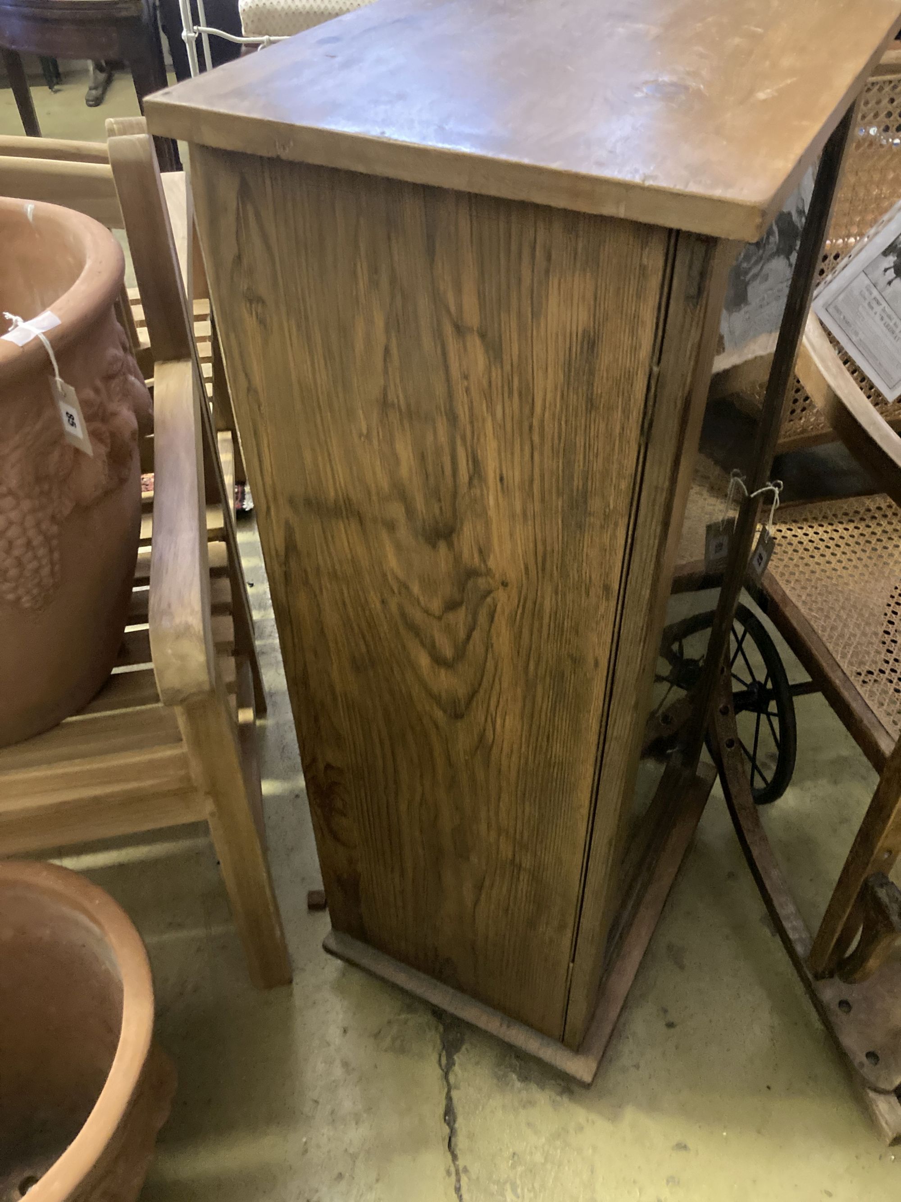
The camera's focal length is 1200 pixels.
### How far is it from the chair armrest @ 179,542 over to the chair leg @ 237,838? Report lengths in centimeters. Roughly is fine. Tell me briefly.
Roughly 31 cm.

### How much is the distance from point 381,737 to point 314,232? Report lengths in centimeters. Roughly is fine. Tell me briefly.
About 46 cm apart.

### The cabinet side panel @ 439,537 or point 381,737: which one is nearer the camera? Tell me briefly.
The cabinet side panel @ 439,537 is nearer the lens.

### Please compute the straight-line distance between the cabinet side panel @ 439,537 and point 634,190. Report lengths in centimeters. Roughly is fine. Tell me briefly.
I'd say 31 cm.

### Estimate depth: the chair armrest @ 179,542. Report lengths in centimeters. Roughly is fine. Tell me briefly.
Close to 99 cm.

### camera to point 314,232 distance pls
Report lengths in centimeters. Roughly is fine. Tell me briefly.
It's roughly 79 cm from the lens.

